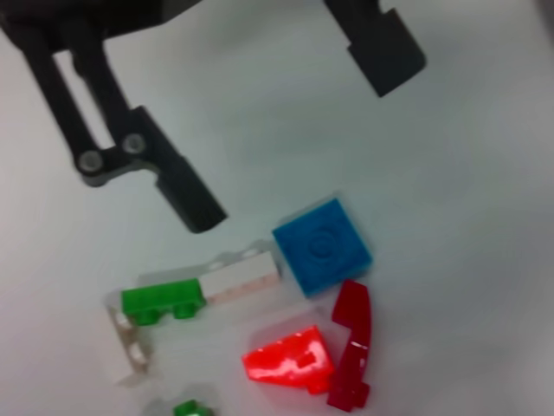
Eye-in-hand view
After rotating the image 360 degrees, does the green block at (179, 298) appear to the left of the blue block at (320, 243)?
yes
After mirroring the image left-to-right, would the blue block at (320, 243) sit to the right or left of the green block at (179, 298)?
left
